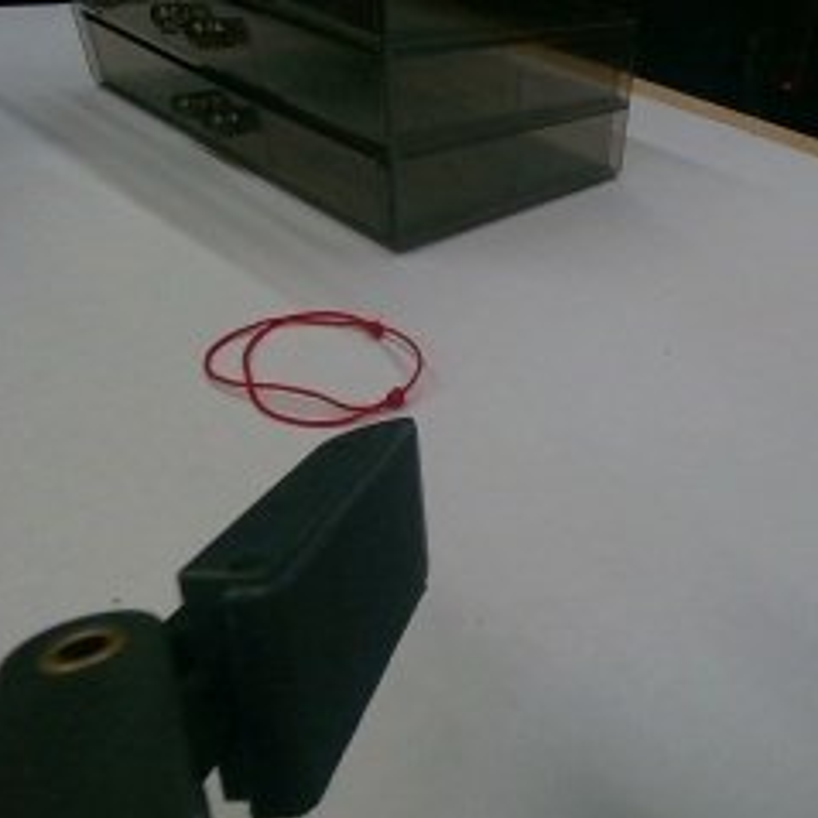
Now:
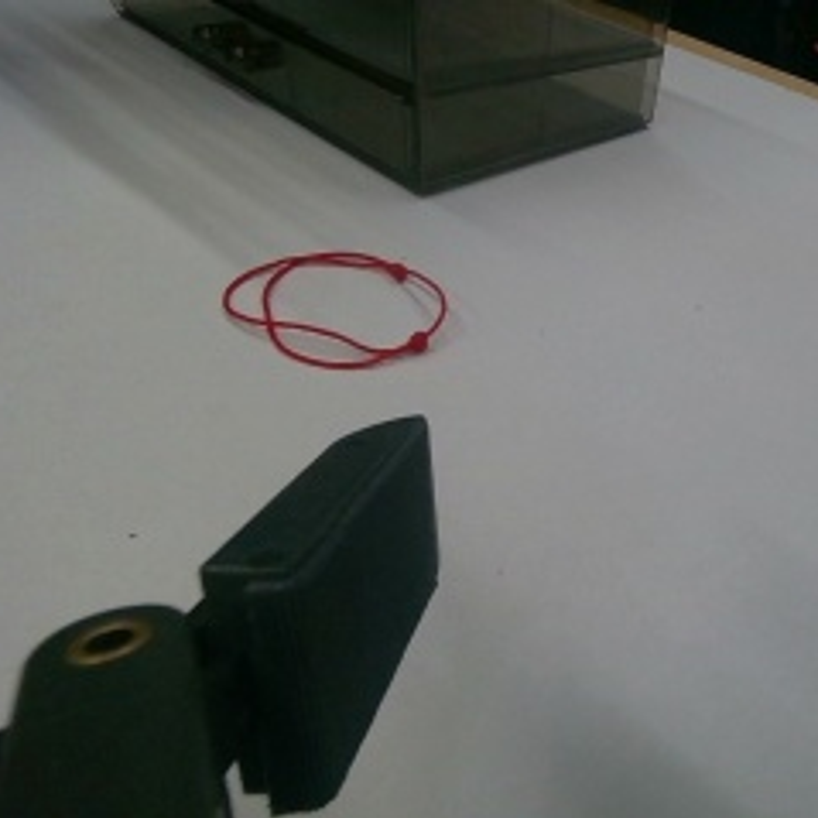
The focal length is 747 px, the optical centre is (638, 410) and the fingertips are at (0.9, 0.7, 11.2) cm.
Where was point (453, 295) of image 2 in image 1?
[429, 350]
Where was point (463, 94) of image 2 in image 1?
[436, 154]
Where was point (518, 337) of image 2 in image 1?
[493, 388]
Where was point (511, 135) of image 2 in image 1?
[483, 189]
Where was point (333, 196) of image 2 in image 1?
[311, 256]
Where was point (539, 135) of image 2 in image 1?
[510, 188]
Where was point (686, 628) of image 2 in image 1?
[668, 668]
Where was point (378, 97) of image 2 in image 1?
[352, 159]
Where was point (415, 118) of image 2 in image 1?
[389, 178]
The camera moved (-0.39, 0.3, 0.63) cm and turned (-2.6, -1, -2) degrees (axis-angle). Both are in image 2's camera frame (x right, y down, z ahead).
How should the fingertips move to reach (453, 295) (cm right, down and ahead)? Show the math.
Same point in image 1: (429, 350)
Lens distortion: small, but the parallax is too slight for a reliable depth
Estimated depth ≈ 22.5 cm
Right of the camera = (x − centre x) × depth / focal length = (453 − 638) × 22.5 / 747 = -5.6 cm
Down from the camera = (y − centre y) × depth / focal length = (295 − 410) × 22.5 / 747 = -3.5 cm
Offset = (right, down, depth) − fingertips = (-5.6, -3.5, 22.5) − (0.9, 0.7, 11.2) = (-6.5, -4.2, 11.3) cm
Between the fingers? no
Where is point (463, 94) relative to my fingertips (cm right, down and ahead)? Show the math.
Same point in image 1: (436, 154)
Lens distortion: small
Corrected for the turn = (436, 154) rotated by (2.6, 1, 2) degrees = (456, 110)
Disparity in y = 110 − 94 = 16 px
Pixels from centre = 110 − 410 = -300 px
Depth = (focal length × move down − pixels from centre × move ahead) / disparity = (747 × 0.3 − (-300) × 0.63) / 16 = (224.1 − (-189)) / 16 = 413.1 / 16 = 25.8 cm
Right of the camera = (x − centre x) × depth / focal length = (463 − 638) × 25.8 / 747 = -6.0 cm
Down from the camera = (y − centre y) × depth / focal length = (94 − 410) × 25.8 / 747 = -10.9 cm
Offset = (right, down, depth) − fingertips = (-6.0, -10.9, 25.8) − (0.9, 0.7, 11.2) = (-6.9, -11.6, 14.6) cm
Between the fingers? no
